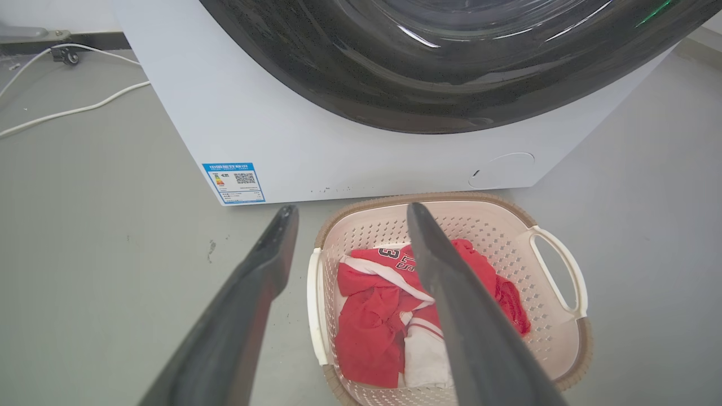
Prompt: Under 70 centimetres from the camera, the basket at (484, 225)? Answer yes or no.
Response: yes

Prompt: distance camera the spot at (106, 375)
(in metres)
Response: around 0.370 metres

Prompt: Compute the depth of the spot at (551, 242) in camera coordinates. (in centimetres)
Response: around 34.9 centimetres

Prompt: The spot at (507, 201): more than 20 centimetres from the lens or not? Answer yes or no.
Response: yes

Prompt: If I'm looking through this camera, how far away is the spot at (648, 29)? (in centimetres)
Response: around 25.2 centimetres

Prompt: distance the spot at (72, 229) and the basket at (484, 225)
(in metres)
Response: around 0.727 metres

